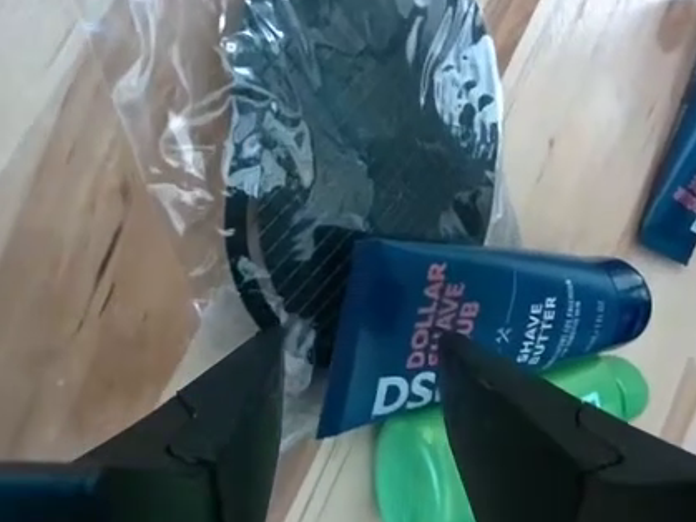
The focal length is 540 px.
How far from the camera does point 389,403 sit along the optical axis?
11.8 centimetres

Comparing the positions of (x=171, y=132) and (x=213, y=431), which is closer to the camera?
(x=213, y=431)

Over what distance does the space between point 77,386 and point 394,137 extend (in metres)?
0.079

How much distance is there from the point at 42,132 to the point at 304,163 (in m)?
0.045

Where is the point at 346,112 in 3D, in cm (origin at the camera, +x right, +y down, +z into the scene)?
(0.0, -2.9, 10.7)

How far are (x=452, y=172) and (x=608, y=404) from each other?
8.7cm

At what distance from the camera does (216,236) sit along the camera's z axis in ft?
0.338

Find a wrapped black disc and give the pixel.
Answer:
(359, 123)

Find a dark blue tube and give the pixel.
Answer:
[475,334]

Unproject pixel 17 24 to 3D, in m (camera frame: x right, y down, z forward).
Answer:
(-0.050, -0.036, 0.078)

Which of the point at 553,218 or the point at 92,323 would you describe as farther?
the point at 553,218

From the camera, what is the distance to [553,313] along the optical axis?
0.441ft

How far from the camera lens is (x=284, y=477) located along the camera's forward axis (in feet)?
0.398

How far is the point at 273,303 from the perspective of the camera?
0.343ft

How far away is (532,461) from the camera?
7.0 centimetres

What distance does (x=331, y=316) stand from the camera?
0.111m

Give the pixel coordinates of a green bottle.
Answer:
[442, 466]

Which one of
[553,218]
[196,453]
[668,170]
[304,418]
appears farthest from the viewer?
[668,170]

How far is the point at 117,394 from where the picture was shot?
0.312 ft
